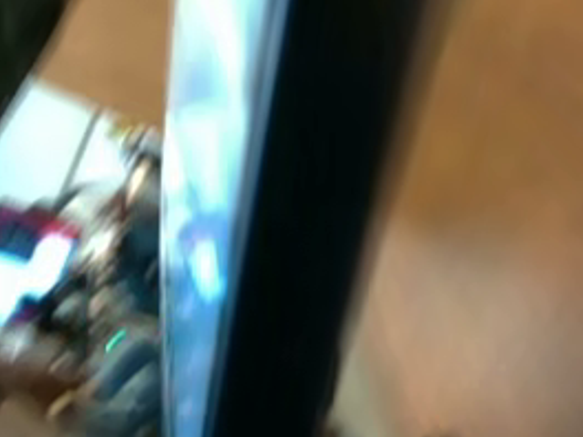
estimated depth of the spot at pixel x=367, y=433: 715 millimetres.
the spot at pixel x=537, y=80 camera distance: 663 millimetres.
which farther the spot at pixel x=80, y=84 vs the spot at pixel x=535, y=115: The spot at pixel x=80, y=84.
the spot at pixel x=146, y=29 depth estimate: 805 millimetres.
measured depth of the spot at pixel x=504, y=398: 561 millimetres.
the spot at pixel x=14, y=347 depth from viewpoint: 2472 millimetres.
